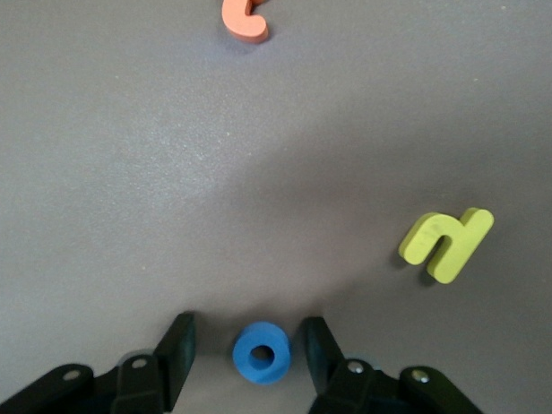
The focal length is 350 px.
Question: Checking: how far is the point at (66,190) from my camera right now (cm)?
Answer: 15.1 centimeters

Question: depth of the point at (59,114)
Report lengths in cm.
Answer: 14.8 centimeters

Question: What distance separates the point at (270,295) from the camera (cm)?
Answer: 15.0 centimeters

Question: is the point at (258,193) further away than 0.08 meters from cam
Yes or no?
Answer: yes

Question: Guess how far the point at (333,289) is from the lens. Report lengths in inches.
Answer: 5.8 inches

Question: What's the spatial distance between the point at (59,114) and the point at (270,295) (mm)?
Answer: 120 millimeters

